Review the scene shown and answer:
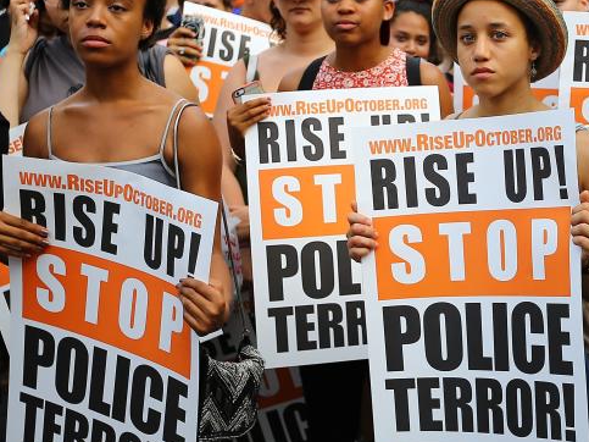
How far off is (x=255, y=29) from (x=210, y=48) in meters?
0.28

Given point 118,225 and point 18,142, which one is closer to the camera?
point 118,225

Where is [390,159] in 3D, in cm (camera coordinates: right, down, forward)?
(27, -17, 319)

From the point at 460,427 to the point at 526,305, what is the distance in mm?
377

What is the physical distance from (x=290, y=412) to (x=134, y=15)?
66.6 inches

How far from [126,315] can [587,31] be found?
240 centimetres

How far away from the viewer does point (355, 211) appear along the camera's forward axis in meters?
3.24

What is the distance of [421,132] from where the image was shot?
125 inches

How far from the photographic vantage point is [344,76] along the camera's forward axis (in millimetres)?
4191

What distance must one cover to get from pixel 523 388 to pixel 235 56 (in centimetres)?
355

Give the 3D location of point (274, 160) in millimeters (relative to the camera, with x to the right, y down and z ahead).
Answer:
(-67, -209, 3914)

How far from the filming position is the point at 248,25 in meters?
6.17

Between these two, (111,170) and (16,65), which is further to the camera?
(16,65)

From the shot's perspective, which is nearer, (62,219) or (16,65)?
(62,219)

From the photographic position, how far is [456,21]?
11.1 feet

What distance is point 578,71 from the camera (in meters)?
4.65

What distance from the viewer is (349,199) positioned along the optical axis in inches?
154

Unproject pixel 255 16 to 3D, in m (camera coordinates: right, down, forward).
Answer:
(-0.23, -1.21, 6.74)

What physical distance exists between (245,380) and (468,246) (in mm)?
734

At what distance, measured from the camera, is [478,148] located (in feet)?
10.2

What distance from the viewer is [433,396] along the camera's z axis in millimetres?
3099
